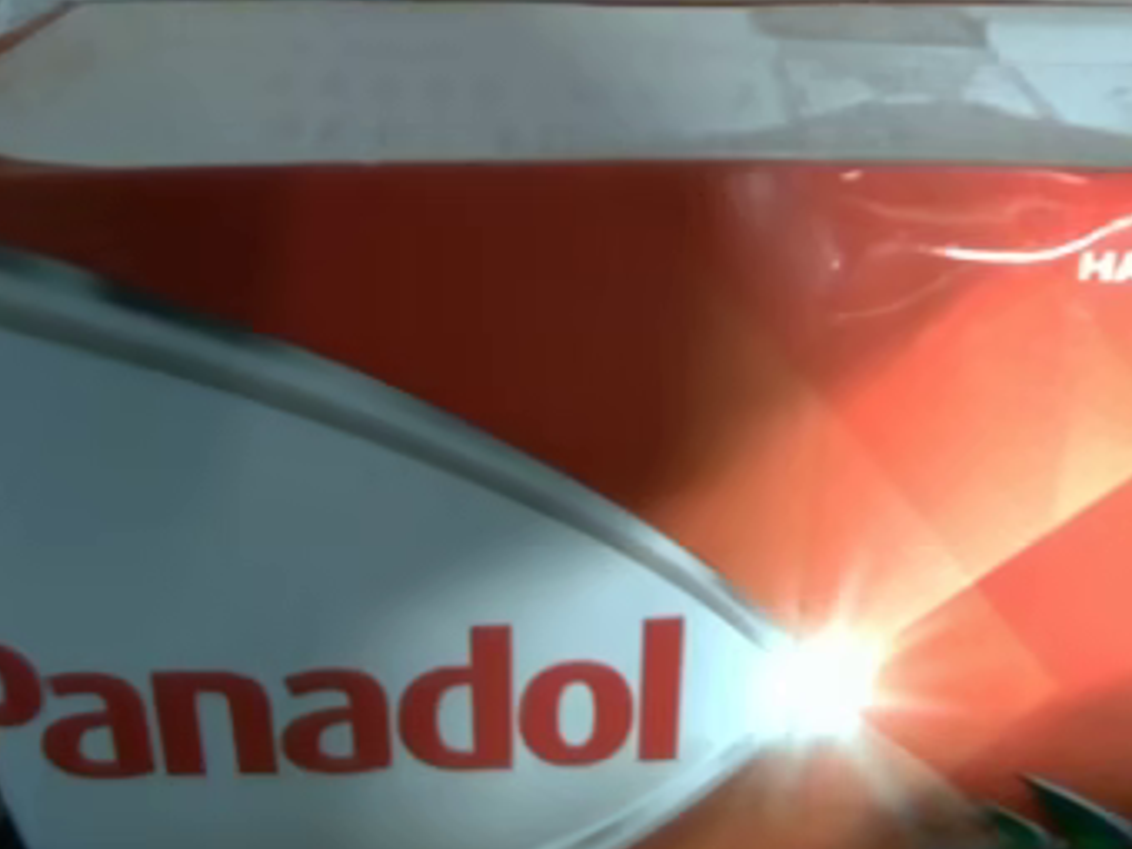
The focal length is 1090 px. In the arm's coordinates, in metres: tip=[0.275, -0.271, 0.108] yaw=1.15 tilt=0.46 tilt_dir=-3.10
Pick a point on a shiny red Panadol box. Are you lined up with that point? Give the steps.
Shiny red Panadol box: at (614, 421)
Going straight down, the gripper lands at: (568, 675)
Offset right in the picture ≈ 0.011 m
Offset up in the picture ≈ 0.030 m
Picture right, in the arm's axes = (cos(yaw), sin(yaw)) = (cos(1.15), sin(1.15)) = (0.408, 0.913)
Picture up, in the arm's axes = (-sin(yaw), cos(yaw)) = (-0.913, 0.408)
Move = offset right × picture right + offset up × picture up = 0.011 × (0.408, 0.913) + 0.030 × (-0.913, 0.408) = (-0.023, 0.022) m
Target = tip + move = (0.275, -0.271) + (-0.023, 0.022) = (0.252, -0.249) m
Distance to move = √((-0.023)² + 0.022²) = 0.032 m
Lined up (within 0.02 m)? 0.032 ≥ 0.02, so no
